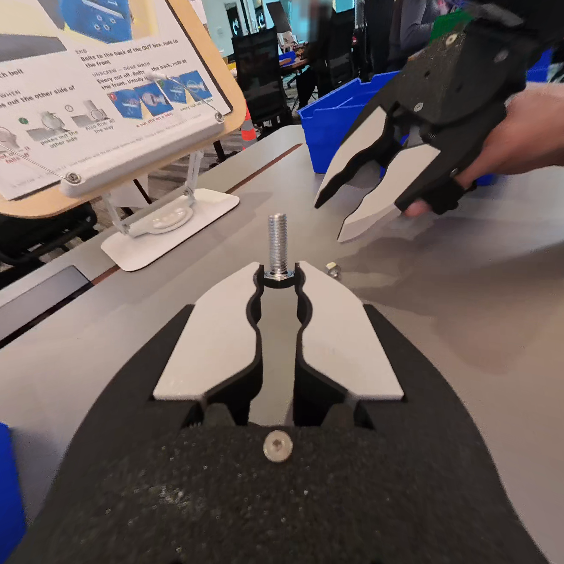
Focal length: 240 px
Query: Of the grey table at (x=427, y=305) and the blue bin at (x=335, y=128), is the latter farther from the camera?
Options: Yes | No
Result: Yes
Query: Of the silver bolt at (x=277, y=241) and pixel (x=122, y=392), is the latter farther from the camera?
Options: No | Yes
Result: No
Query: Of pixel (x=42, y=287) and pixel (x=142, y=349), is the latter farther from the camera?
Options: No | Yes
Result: No
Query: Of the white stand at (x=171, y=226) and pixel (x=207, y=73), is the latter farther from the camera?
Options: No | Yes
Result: No
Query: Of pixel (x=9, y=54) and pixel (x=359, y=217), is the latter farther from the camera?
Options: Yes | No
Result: No
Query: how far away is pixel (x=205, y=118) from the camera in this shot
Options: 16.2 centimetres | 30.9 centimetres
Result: 30.9 centimetres
